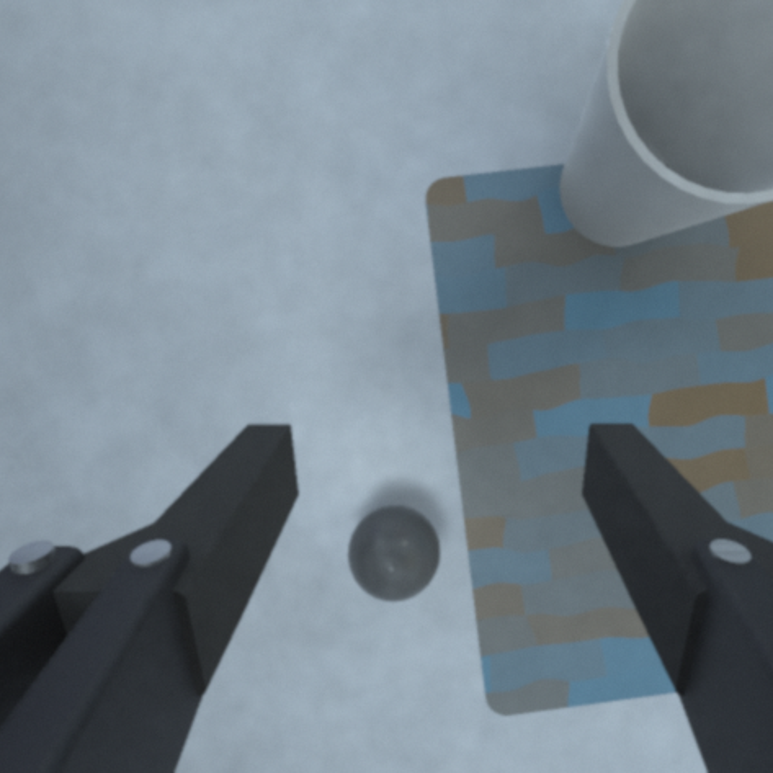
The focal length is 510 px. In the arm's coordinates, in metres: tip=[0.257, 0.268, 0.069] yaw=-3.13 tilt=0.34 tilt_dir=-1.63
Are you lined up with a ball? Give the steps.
Ball: pixel (394, 553)
Going straight down, the gripper lands at: (433, 414)
Offset right in the image ≈ -0.017 m
Offset up in the image ≈ -0.052 m
Image right, in the arm's axes = (cos(yaw), sin(yaw)) = (cos(-3.13), sin(-3.13)) = (-1.000, -0.012)
Image up, in the arm's axes = (-sin(yaw), cos(yaw)) = (0.012, -1.000)
Move = offset right × image right + offset up × image up = -0.017 × (-1.000, -0.012) + (-0.052) × (0.012, -1.000) = (0.016, 0.052) m
Goal = tip + move = (0.257, 0.268) + (0.016, 0.052) = (0.273, 0.320) m
Length of the move = √(0.016² + 0.052²) = 0.054 m
Lined up (within 0.02 m)? 0.054 ≥ 0.02, so no
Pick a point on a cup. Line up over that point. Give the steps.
Cup: pixel (714, 107)
Going straight down, the gripper lands at: (433, 414)
Offset right in the image ≈ 0.109 m
Offset up in the image ≈ 0.124 m
Image right, in the arm's axes = (cos(yaw), sin(yaw)) = (cos(-3.13), sin(-3.13)) = (-1.000, -0.012)
Image up, in the arm's axes = (-sin(yaw), cos(yaw)) = (0.012, -1.000)
Move = offset right × image right + offset up × image up = 0.109 × (-1.000, -0.012) + 0.124 × (0.012, -1.000) = (-0.108, -0.125) m
Goal = tip + move = (0.257, 0.268) + (-0.108, -0.125) = (0.149, 0.143) m
Length of the move = √((-0.108)² + (-0.125)²) = 0.165 m
Lined up before the move (within 0.02 m)? 0.165 ≥ 0.02, so no
